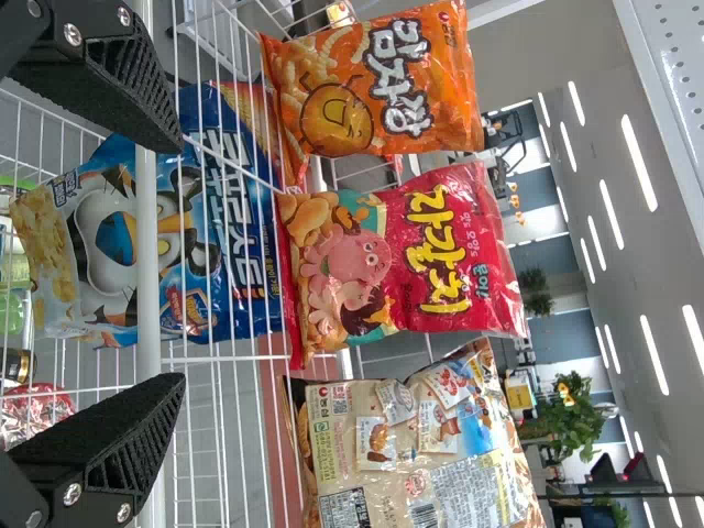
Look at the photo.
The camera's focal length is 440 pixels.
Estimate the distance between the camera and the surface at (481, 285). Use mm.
377 mm
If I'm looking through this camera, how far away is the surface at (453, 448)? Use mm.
347 mm
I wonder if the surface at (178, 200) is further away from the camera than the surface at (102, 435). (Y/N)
Y
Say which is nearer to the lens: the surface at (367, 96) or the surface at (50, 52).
The surface at (50, 52)
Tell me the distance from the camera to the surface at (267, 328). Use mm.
441 mm
